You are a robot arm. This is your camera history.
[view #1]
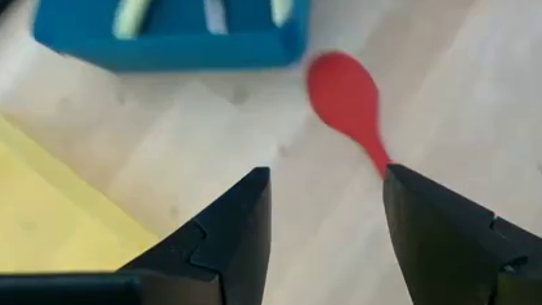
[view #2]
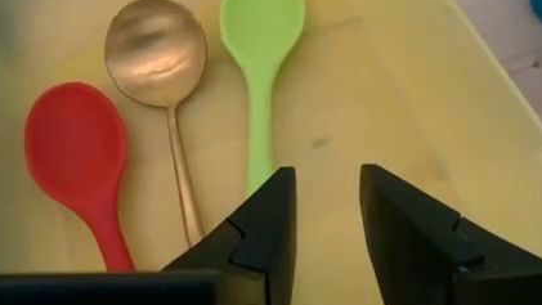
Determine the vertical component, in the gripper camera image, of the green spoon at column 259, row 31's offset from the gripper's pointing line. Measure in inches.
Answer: Up by 0.9 inches
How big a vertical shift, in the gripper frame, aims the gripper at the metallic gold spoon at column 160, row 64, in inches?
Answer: Up by 0.3 inches
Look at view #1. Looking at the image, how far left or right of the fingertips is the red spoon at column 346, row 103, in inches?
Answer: Right by 1.1 inches
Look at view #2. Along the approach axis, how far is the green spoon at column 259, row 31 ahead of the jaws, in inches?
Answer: Approximately 3.7 inches
